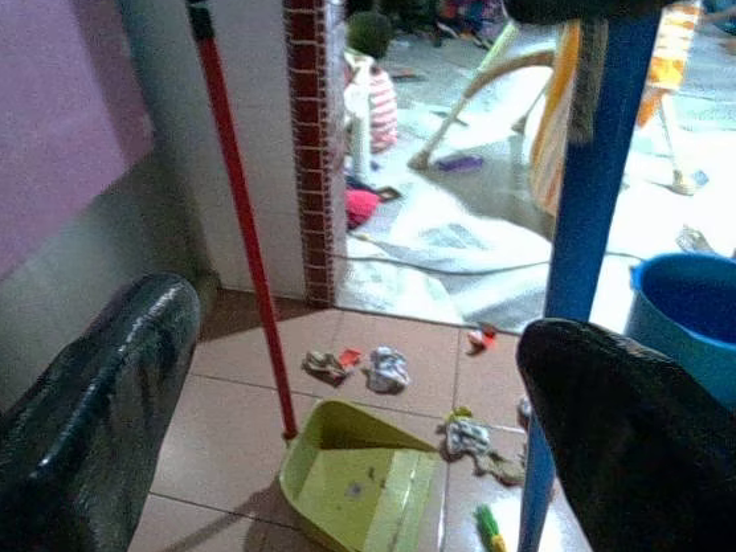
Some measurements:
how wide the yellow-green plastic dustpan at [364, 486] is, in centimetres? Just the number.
26.5
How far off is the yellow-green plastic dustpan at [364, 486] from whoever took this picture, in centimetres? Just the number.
98.4
